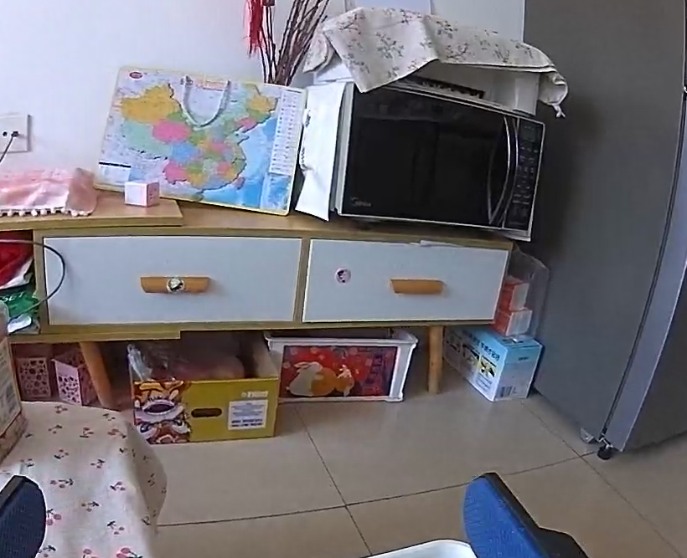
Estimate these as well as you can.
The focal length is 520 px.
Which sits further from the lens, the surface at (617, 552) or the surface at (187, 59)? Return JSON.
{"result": "surface at (187, 59)"}
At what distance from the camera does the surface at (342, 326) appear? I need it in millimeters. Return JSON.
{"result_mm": 1057}
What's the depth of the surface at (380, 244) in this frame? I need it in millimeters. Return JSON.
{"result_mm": 1017}
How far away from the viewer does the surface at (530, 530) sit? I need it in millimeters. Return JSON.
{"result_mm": 84}
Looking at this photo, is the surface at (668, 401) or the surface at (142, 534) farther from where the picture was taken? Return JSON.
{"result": "surface at (668, 401)"}
